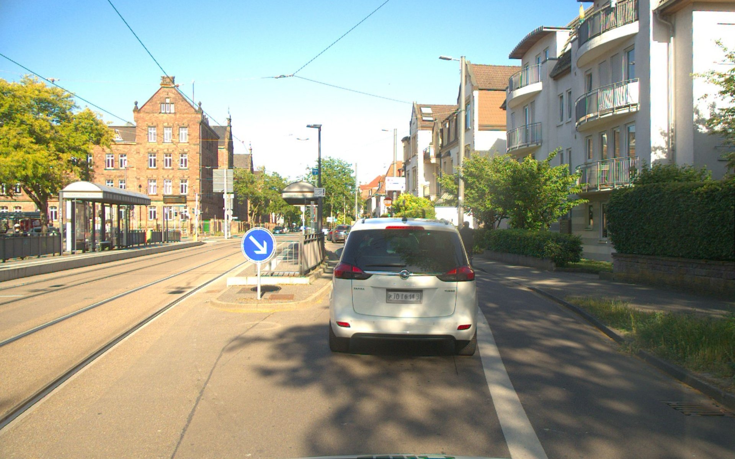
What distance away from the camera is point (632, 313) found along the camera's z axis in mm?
9354

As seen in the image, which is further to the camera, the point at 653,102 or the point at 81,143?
the point at 81,143

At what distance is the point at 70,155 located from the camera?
4932 centimetres

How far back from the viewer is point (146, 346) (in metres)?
7.98

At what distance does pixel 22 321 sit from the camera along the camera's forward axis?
10169mm

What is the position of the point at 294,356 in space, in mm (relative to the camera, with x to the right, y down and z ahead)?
(-935, 1485, 7362)

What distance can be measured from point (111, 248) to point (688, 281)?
27610mm

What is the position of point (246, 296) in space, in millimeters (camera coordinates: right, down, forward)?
(-2472, 1313, 12031)

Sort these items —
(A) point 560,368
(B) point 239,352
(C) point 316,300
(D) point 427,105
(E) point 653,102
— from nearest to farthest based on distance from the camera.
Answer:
1. (A) point 560,368
2. (B) point 239,352
3. (C) point 316,300
4. (E) point 653,102
5. (D) point 427,105

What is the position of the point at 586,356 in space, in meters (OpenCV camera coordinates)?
(2.63, 1.54, 7.64)

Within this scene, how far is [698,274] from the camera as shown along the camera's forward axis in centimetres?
1290

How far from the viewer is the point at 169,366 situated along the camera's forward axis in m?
6.93

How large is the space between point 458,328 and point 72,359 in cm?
451

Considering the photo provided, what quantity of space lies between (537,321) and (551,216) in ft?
73.6

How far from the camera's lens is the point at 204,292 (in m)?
14.5

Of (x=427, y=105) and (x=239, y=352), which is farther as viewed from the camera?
(x=427, y=105)

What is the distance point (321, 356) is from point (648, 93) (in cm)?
1927

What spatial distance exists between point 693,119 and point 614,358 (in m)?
16.3

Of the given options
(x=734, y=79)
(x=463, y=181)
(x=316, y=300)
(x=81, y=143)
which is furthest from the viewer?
(x=81, y=143)

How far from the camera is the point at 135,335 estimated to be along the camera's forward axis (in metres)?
8.84

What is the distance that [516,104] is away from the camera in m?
36.3

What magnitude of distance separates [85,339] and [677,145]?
20296 millimetres

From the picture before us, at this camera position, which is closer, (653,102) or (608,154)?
(653,102)
